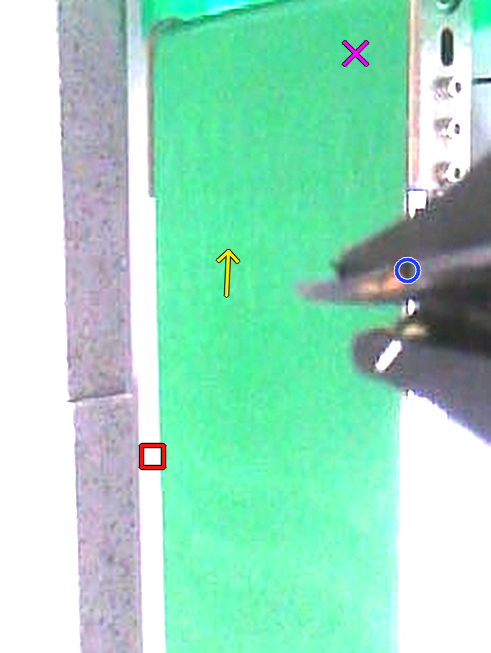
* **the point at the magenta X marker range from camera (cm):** 39
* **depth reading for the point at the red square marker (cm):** 55
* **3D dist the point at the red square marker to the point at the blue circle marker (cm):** 46
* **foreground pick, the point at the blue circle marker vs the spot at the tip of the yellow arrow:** point at the blue circle marker
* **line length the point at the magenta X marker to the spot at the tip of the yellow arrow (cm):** 10
